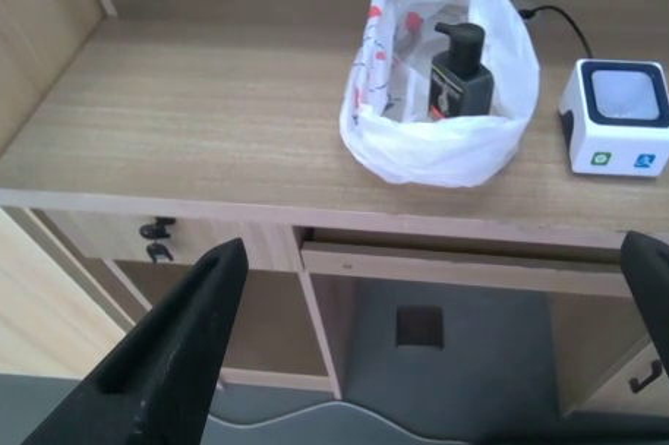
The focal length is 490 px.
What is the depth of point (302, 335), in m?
1.013
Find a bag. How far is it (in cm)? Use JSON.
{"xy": [450, 152], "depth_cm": 42.6}
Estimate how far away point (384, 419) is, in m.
1.044
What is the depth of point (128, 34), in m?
0.629
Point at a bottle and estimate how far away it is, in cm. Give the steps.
Location: (463, 79)
Endpoints: (431, 70), (488, 70)
Apparent size = 488 − 431 = 57 px
Real size ≈ 5.4 cm
Distance from the camera = focal length × real size ÷ apparent size = 490 × 5.4 ÷ 57 = 46.4 cm
